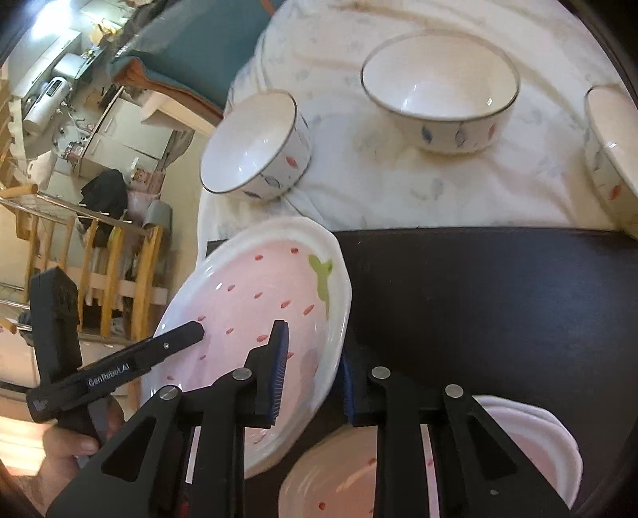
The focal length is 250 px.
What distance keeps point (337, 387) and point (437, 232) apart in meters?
0.118

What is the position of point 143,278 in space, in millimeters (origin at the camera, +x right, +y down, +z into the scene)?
(-930, 76, 1152)

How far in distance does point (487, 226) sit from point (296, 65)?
30.3 cm

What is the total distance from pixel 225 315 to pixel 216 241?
0.322 ft

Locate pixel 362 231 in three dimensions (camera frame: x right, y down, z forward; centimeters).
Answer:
(3.7, -2.3, 16.5)

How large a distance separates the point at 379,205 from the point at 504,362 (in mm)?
132

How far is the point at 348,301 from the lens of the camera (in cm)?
10.3

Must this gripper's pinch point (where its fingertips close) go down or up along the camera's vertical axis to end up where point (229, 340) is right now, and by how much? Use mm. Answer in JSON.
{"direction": "down", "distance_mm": 22}

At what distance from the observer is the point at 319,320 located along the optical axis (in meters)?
0.128

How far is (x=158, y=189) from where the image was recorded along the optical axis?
5.784 ft

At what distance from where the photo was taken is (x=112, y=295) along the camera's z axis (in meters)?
1.095

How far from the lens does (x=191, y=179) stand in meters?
1.408

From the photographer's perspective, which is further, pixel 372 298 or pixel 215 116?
pixel 215 116

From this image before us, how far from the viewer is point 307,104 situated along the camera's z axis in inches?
8.86

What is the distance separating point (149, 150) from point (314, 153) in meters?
2.381

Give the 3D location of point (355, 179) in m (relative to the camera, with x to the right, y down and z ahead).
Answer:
(0.035, -0.065, 0.177)

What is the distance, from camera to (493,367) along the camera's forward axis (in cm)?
10.0

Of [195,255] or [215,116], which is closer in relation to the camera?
[215,116]

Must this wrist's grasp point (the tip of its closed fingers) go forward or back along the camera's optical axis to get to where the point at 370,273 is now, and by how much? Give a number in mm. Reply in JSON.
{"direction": "forward", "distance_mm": 27}

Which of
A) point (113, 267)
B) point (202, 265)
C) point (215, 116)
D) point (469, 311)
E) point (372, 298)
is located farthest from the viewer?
point (113, 267)

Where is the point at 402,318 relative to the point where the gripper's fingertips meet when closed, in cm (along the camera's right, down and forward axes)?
(5.5, -0.4, 0.9)

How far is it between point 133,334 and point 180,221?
0.754 meters

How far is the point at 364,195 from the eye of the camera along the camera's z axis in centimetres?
17.1

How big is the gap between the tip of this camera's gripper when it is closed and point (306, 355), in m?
0.014

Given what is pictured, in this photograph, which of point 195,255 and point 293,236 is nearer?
point 293,236

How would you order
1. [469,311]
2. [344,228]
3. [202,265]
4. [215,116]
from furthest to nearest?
[215,116] → [202,265] → [344,228] → [469,311]

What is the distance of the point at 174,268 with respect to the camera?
1.279 metres
